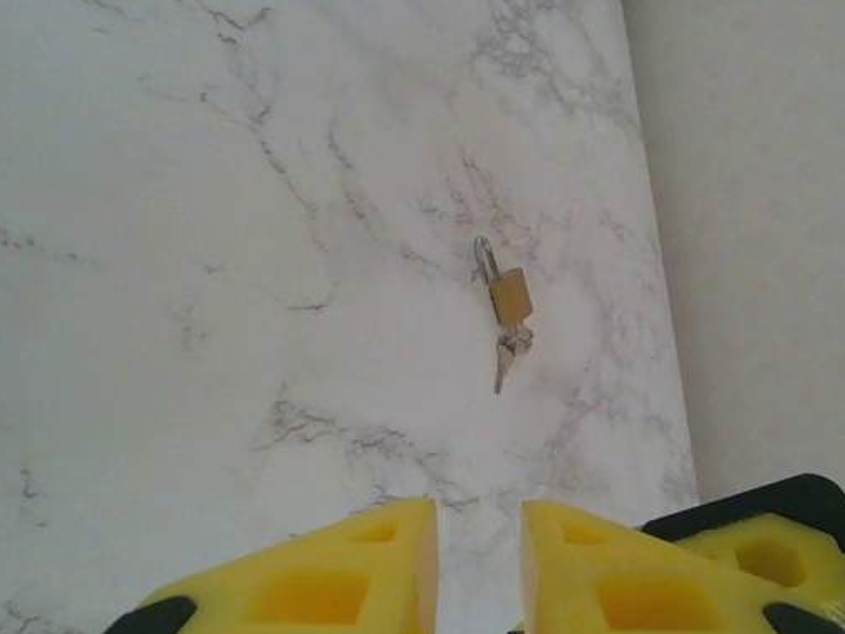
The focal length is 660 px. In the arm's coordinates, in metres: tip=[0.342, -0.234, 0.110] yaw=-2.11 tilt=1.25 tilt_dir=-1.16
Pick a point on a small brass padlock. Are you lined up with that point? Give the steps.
Small brass padlock: pixel (512, 294)
Going straight down, the gripper lands at: (79, 540)
Offset right in the picture ≈ 0.186 m
Offset up in the picture ≈ 0.129 m
Picture right, in the arm's axes = (cos(yaw), sin(yaw)) = (cos(-2.11), sin(-2.11)) = (-0.513, -0.858)
Picture up, in the arm's axes = (-sin(yaw), cos(yaw)) = (0.858, -0.513)
Move = offset right × picture right + offset up × picture up = 0.186 × (-0.513, -0.858) + 0.129 × (0.858, -0.513) = (0.015, -0.226) m
New position = tip + move = (0.342, -0.234) + (0.015, -0.226) = (0.357, -0.460) m
Distance to move = √(0.015² + (-0.226)²) = 0.226 m
Lined up (within 0.02 m)? 0.226 ≥ 0.02, so no
